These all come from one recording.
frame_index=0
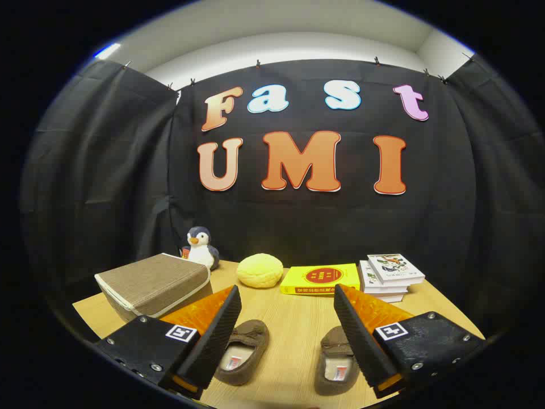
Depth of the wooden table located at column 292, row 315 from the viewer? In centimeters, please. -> 43.6
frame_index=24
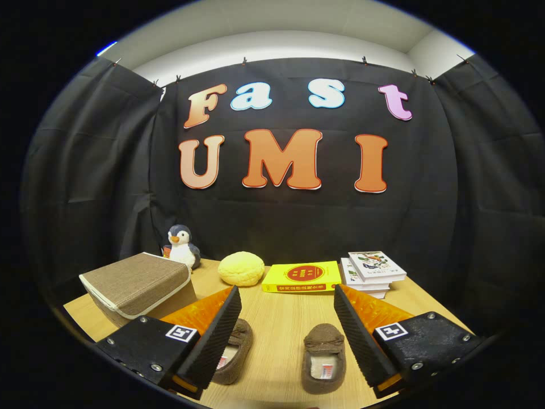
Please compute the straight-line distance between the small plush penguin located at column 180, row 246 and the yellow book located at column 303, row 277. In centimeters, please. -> 50.3
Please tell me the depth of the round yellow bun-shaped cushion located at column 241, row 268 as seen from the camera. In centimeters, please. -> 58.6
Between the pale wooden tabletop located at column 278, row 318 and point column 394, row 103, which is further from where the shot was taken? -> point column 394, row 103
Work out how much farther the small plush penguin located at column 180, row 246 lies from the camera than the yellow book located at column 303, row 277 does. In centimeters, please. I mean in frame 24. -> 11.2
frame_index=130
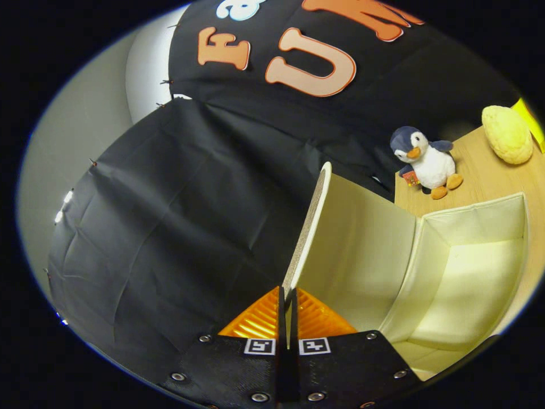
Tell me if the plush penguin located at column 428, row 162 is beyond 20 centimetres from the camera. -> yes
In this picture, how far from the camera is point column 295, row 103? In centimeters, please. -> 70.6
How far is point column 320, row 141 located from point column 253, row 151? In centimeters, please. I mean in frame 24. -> 31.1
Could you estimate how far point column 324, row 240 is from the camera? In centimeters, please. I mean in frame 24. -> 81.1
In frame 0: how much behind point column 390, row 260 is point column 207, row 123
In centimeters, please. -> 40.5
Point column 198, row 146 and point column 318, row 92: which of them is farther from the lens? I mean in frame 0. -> point column 198, row 146
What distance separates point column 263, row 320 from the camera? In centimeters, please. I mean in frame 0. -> 41.4
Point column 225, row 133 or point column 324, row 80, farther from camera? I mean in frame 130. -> point column 225, row 133
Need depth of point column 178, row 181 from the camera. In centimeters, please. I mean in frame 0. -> 108.8
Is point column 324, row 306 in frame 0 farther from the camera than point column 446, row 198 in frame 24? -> no
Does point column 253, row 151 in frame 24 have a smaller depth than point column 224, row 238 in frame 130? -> no
